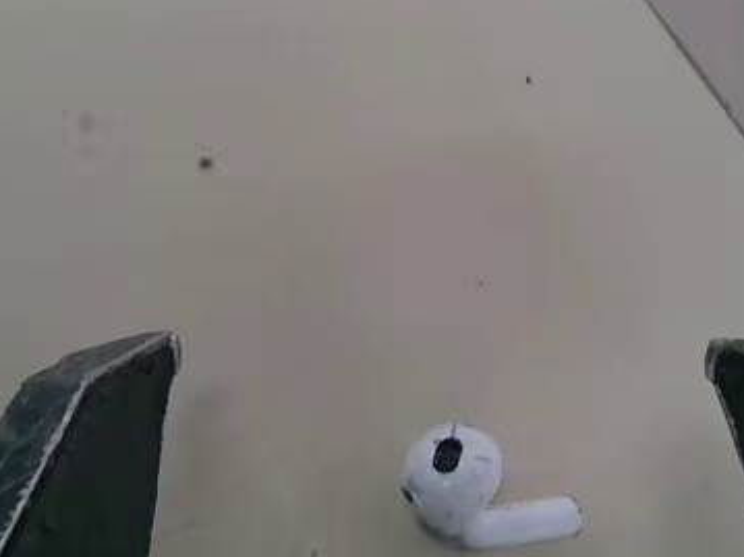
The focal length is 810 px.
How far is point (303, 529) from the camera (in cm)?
10.9
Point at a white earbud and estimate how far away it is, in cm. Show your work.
Position in the image: (456, 466)
Edges: (411, 448), (535, 541)
Size in the image = √((535 − 411)² + (541 − 448)²) = 155 px
Actual size ≈ 2.2 cm
Distance = focal length × actual size / size in the image = 810 × 2.2 / 155 = 11.5 cm
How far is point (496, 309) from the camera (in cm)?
13.5
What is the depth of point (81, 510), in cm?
7.0
